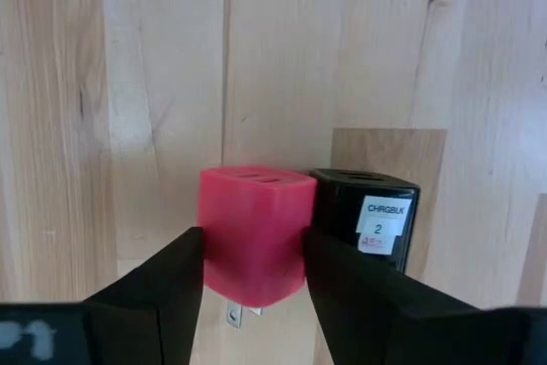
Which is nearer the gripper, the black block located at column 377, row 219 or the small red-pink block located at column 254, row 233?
the small red-pink block
